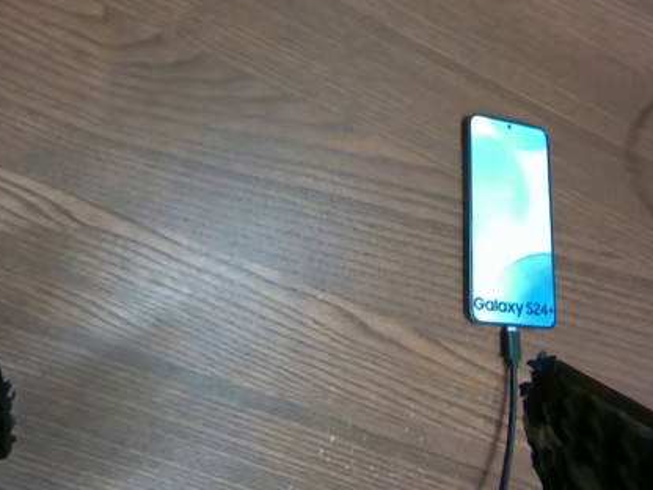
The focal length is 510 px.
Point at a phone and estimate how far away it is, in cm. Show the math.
Pixel: (509, 197)
Endpoints: (507, 120), (512, 324)
Apparent size = √((512 − 507)² + (324 − 120)²) = 204 px
Actual size ≈ 15.5 cm
Distance = focal length × actual size / apparent size = 510 × 15.5 / 204 = 38.8 cm
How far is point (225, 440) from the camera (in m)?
0.30
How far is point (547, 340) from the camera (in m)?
0.38
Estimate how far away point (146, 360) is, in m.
0.29
